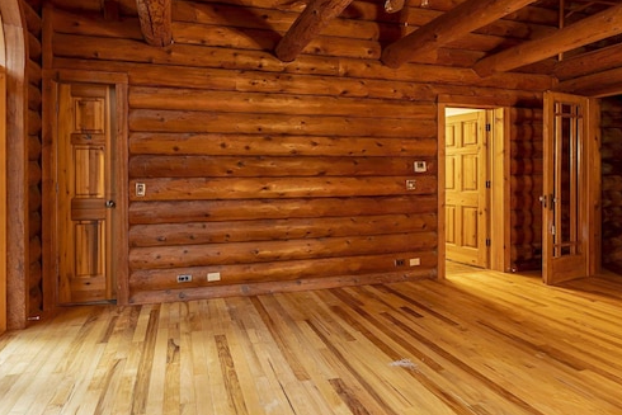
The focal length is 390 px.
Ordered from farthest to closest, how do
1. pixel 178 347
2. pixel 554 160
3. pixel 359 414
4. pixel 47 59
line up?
pixel 554 160, pixel 47 59, pixel 178 347, pixel 359 414

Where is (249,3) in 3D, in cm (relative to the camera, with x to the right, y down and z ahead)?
(-66, -219, 406)

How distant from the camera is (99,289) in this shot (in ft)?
12.8

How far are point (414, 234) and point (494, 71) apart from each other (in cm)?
220

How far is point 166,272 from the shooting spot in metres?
3.97

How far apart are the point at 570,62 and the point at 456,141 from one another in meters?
1.68

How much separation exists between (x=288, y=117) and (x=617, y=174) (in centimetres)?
503

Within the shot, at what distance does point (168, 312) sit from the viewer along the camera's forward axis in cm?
367

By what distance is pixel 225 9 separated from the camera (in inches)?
157

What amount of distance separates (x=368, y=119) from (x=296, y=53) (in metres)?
1.18

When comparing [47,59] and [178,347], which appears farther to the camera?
[47,59]

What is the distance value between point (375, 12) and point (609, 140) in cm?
402

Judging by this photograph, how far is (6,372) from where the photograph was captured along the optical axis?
2506mm

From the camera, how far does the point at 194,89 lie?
393 centimetres

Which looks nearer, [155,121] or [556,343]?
[556,343]

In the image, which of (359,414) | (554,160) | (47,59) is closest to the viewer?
(359,414)

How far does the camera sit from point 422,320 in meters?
3.52

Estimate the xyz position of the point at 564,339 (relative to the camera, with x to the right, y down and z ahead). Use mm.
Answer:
(1946, 1010, 3131)

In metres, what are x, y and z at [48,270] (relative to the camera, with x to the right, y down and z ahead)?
(-2.45, 0.59, 3.62)

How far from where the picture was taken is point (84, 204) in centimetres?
380

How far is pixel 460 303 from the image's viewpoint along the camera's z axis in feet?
13.1

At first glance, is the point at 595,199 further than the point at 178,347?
Yes

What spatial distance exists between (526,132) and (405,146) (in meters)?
1.84
